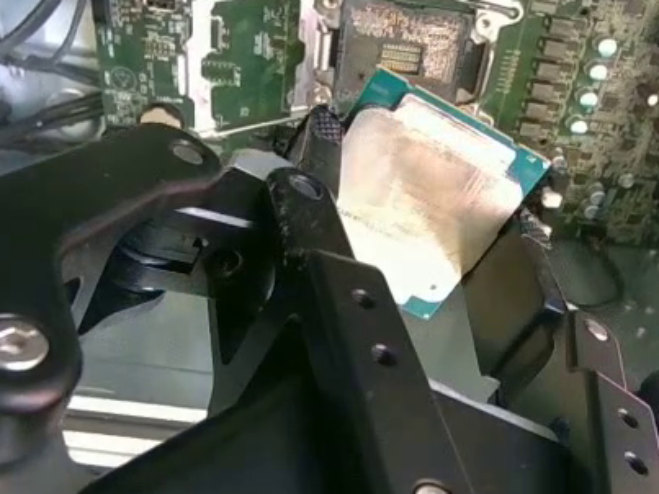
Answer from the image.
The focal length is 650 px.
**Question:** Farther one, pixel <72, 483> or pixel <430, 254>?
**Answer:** Pixel <430, 254>.

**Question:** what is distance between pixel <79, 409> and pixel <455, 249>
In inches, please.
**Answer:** 6.2 inches.

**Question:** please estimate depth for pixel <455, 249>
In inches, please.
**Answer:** 5.9 inches.

